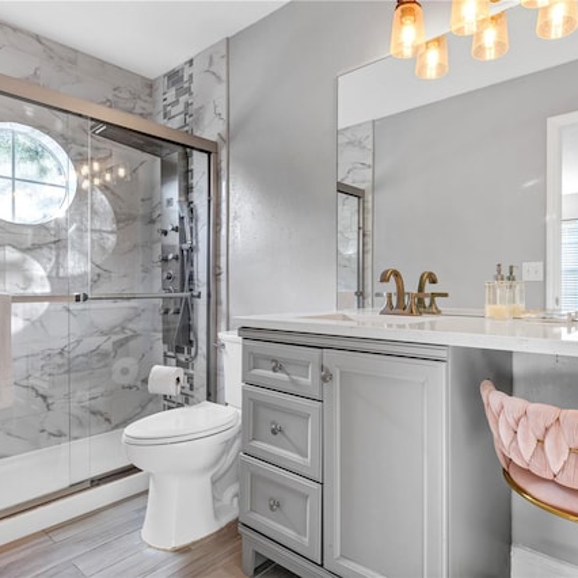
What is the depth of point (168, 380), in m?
2.242
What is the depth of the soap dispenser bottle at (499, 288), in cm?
143.2
